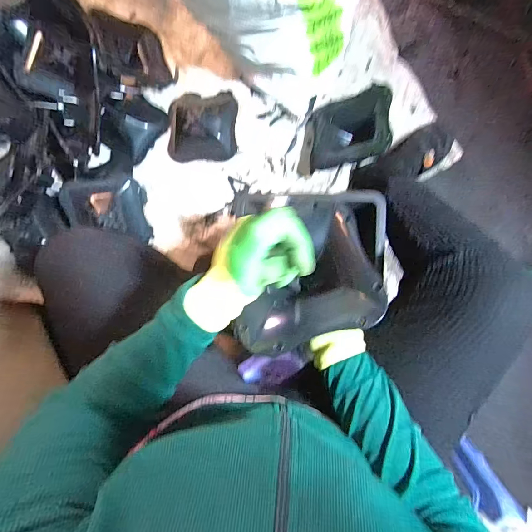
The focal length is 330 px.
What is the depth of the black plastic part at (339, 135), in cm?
76.7
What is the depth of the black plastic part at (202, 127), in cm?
83.9
